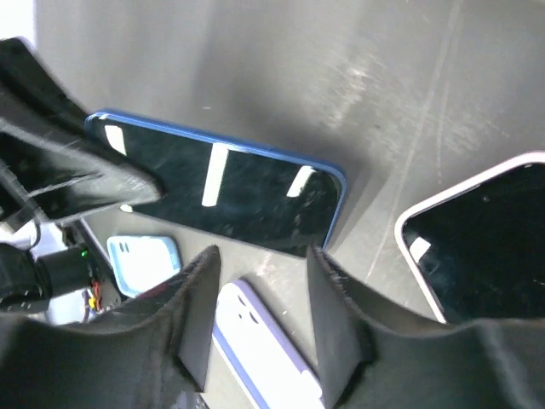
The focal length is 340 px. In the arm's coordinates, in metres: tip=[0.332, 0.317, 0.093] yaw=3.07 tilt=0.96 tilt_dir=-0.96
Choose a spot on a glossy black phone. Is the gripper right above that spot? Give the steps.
Glossy black phone: pixel (266, 196)
Spot straight below the gripper: (332, 229)
Error right in the picture ≈ -0.029 m
Error up in the picture ≈ 0.019 m
Picture right, in the arm's axes = (cos(yaw), sin(yaw)) = (cos(3.07), sin(3.07)) = (-0.997, 0.072)
Picture up, in the arm's axes = (-sin(yaw), cos(yaw)) = (-0.072, -0.997)
Move = error right · picture right + error up · picture up = -0.029 · (-0.997, 0.072) + 0.019 · (-0.072, -0.997) = (0.028, -0.021) m
New position = tip + move = (0.332, 0.317) + (0.028, -0.021) = (0.360, 0.296) m
Distance to move = √(0.028² + (-0.021)²) = 0.035 m
Lined up (within 0.02 m)? 0.035 ≥ 0.02, so no
